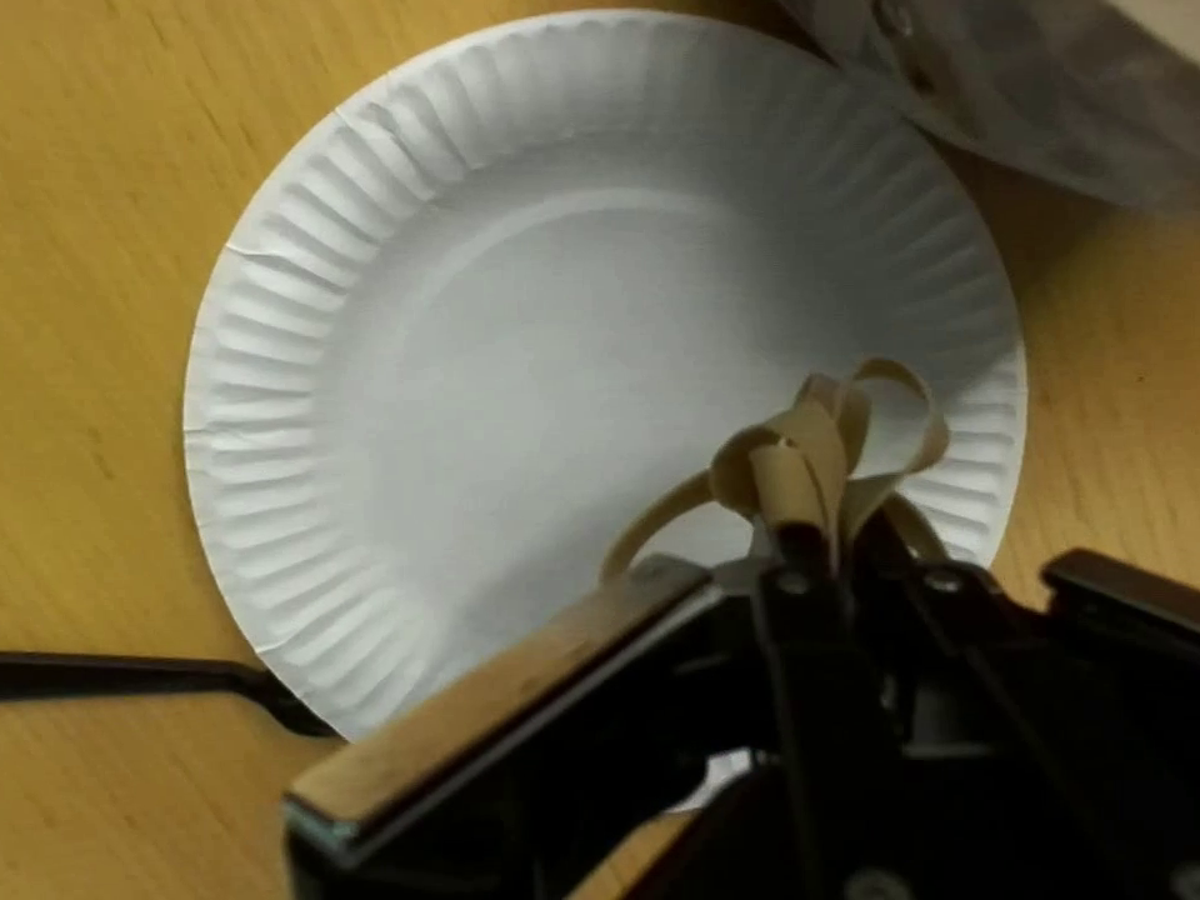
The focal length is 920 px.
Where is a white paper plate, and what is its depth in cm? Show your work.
Location: (610, 223)
Edge pixels: (187, 447), (983, 227)
Size in pixels = sqrt((983 - 187)**2 + (447 - 227)**2) = 826 px
Actual size ~ 21.7 cm
Depth = focal length * actual size / size in pixels = 920 * 21.7 / 826 = 24.2 cm
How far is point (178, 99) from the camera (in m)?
0.23
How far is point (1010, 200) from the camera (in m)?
0.25
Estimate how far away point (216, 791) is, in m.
0.28
